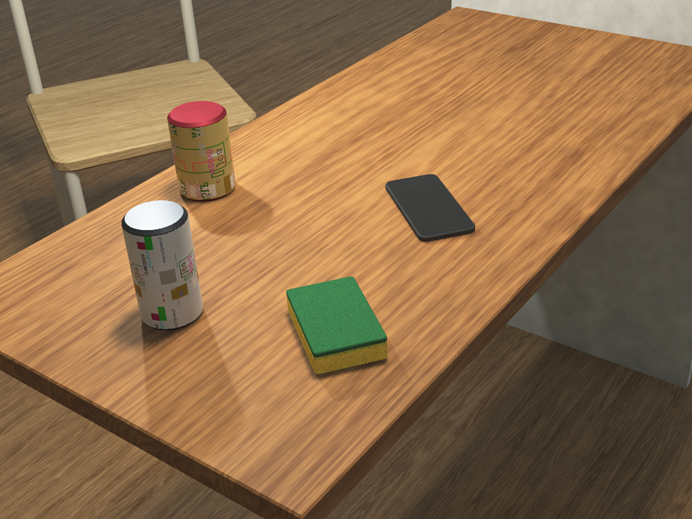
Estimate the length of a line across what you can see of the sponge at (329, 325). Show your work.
Physical size ≈ 7.9 cm
Edges: (297, 333), (375, 315)
Apparent size = √((375 − 297)² + (333 − 315)²) = 80 px
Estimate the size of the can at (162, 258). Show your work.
Physical size ≈ 13.4 cm
Edges: (151, 201), (176, 329)
Apparent size = √((176 − 151)² + (329 − 201)²) = 130 px
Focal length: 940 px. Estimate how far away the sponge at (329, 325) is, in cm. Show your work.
Distance = focal length × physical size ÷ apparent size = 940 × 7.9 ÷ 80 = 92.8 cm
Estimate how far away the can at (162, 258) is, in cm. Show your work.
Distance = focal length × physical size ÷ apparent size = 940 × 13.4 ÷ 130 = 96.9 cm
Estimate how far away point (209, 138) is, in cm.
115.4
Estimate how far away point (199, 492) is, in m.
1.730
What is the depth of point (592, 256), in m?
1.886
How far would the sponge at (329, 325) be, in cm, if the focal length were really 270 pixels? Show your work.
Distance = focal length × physical size ÷ apparent size = 270 × 7.9 ÷ 80 = 26.7 cm
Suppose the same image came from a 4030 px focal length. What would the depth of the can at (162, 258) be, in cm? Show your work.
Distance = focal length × physical size ÷ apparent size = 4030 × 13.4 ÷ 130 = 415.4 cm
